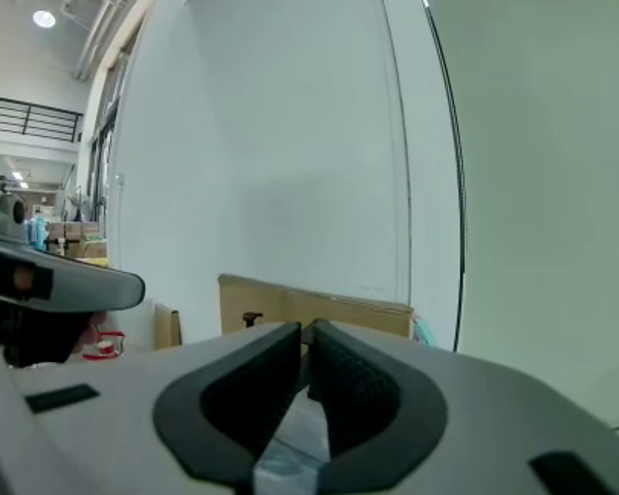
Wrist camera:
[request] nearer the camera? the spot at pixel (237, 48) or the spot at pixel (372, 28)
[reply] The spot at pixel (372, 28)
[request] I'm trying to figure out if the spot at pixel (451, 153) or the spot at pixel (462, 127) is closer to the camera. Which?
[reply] The spot at pixel (451, 153)
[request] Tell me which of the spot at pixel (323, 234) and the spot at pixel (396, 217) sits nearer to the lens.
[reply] The spot at pixel (396, 217)
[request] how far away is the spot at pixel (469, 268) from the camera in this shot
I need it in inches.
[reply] 19.1 inches
